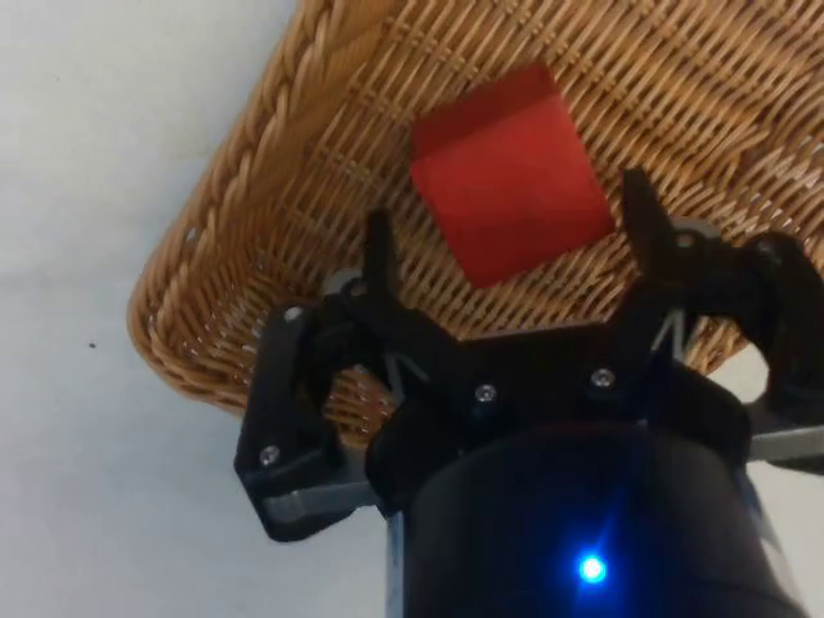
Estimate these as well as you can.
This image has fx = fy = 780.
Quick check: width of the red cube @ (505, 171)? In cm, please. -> ~4.5cm
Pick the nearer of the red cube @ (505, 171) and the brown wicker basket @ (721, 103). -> The red cube
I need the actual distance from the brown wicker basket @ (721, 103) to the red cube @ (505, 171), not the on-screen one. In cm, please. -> ~10.5cm
